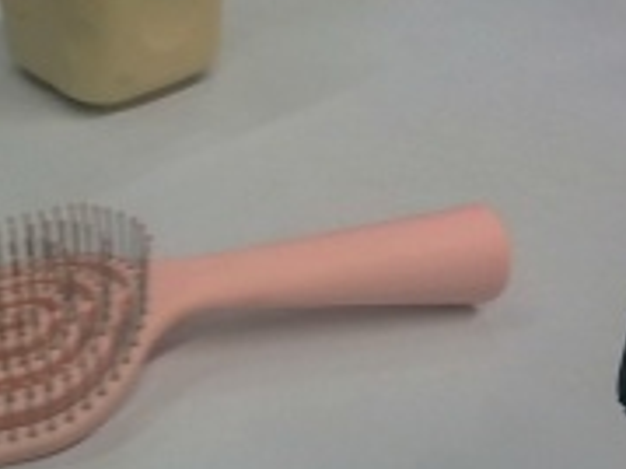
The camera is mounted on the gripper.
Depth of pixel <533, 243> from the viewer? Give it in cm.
28.1 cm
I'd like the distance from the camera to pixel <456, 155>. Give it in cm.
32.3 cm
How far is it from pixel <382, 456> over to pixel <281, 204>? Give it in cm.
11.0 cm
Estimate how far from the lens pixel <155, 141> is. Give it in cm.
30.9 cm
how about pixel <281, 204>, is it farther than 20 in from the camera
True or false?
false
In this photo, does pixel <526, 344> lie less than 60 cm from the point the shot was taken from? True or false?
true
